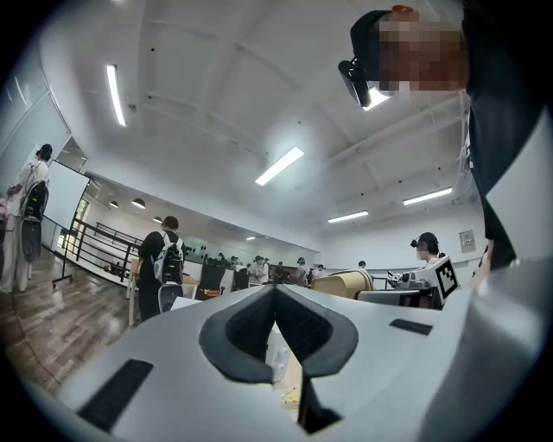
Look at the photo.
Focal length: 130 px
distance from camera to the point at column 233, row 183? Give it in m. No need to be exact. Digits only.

3.7

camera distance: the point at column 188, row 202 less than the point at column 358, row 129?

No.

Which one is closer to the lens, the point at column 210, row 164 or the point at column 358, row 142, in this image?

point at column 358, row 142

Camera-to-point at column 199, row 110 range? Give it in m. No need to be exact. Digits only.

2.0

